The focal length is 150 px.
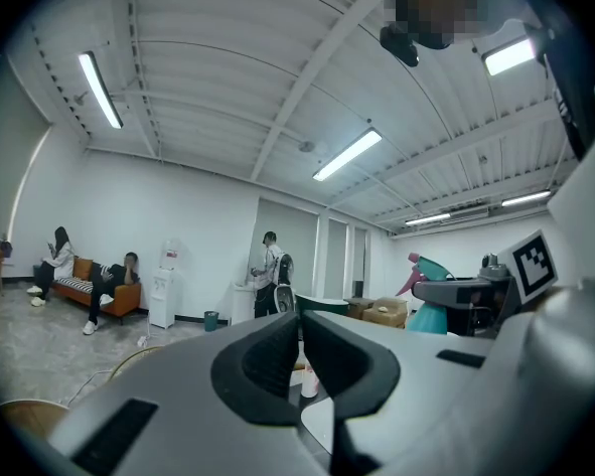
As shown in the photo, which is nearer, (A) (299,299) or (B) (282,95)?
(B) (282,95)

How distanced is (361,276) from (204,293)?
370.4 centimetres

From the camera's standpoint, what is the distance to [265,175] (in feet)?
8.631

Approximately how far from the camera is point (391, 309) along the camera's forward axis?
7.686 ft

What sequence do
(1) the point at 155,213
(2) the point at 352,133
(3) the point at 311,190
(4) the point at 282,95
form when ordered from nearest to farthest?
1. (4) the point at 282,95
2. (2) the point at 352,133
3. (1) the point at 155,213
4. (3) the point at 311,190

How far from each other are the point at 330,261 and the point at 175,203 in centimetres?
326.4

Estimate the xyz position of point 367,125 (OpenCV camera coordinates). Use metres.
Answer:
(0.802, -1.271, 1.387)

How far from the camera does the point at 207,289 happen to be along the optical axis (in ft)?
7.141

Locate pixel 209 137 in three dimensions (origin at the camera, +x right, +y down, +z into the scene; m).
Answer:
(-1.238, -1.419, 1.725)

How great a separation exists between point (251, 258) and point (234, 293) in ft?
2.436

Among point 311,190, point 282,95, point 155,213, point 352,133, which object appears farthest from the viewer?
point 311,190

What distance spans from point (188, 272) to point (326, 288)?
2726 mm

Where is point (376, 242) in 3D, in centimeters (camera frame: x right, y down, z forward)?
(228.7, 12.7, 415.8)

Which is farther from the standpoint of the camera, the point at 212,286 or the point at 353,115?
the point at 212,286

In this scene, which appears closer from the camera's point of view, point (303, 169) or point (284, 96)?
point (284, 96)

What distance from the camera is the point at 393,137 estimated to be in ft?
4.805

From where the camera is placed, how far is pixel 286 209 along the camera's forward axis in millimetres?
3053

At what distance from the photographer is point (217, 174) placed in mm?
2426

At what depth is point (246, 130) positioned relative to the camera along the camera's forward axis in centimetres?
163.9

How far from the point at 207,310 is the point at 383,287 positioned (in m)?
4.459

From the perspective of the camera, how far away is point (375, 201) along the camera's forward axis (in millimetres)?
3111

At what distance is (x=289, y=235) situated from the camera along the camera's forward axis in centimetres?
302.5

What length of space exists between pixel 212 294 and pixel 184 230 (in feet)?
3.667
